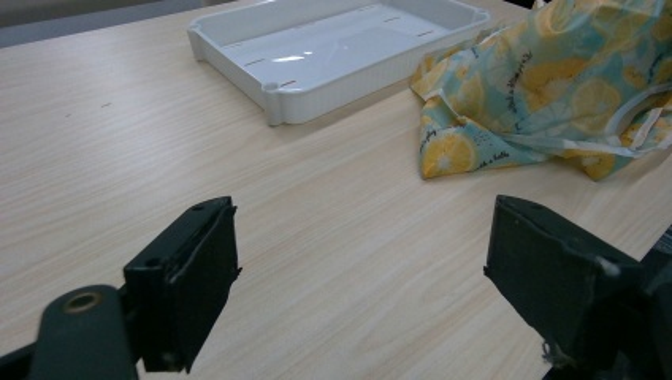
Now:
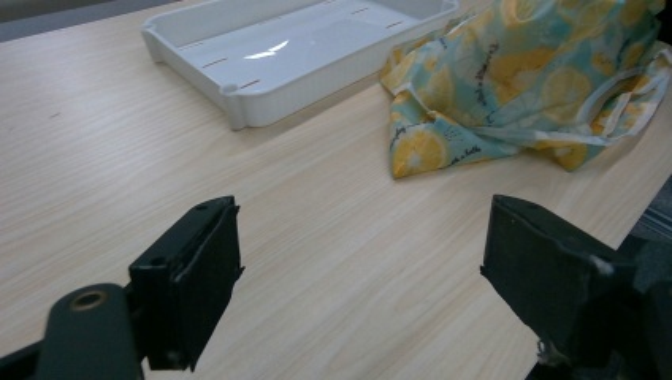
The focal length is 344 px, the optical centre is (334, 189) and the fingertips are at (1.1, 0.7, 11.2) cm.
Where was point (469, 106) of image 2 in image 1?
[500, 113]
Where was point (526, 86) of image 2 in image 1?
[557, 95]
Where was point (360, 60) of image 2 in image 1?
[392, 66]
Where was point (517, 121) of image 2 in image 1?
[546, 129]
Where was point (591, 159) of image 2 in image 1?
[619, 169]
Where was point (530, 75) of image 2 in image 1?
[561, 84]
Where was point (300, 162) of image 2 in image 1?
[333, 159]
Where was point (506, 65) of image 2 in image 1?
[538, 74]
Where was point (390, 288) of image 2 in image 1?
[418, 280]
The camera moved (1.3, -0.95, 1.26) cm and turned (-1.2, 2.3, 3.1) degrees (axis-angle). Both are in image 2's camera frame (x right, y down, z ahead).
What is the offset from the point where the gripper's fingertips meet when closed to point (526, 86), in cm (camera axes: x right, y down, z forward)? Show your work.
Match in image 1: (557, 95)
Lens distortion: small
Corrected for the turn = (557, 95) rotated by (1.2, -2.3, -3.1) degrees = (534, 78)
Shift in x = 534 - 526 = 8 px, too small to triangulate
Depth by eye ≈ 25.9 cm
Right of the camera ≈ 14.7 cm
Down from the camera ≈ -7.9 cm
Offset = (right, down, depth) - fingertips = (14.7, -7.9, 25.9) - (1.1, 0.7, 11.2) = (13.6, -8.6, 14.7) cm
Between the fingers? no
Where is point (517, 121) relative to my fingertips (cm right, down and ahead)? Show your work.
Match in image 1: (546, 129)
Lens distortion: small
Corrected for the turn = (546, 129) rotated by (1.2, -2.3, -3.1) degrees = (525, 112)
Shift in y = 112 - 121 = -9 px, too small to triangulate
Depth by eye ≈ 27.0 cm
Right of the camera ≈ 14.5 cm
Down from the camera ≈ -5.4 cm
Offset = (right, down, depth) - fingertips = (14.5, -5.4, 27.0) - (1.1, 0.7, 11.2) = (13.4, -6.1, 15.8) cm
Between the fingers? no
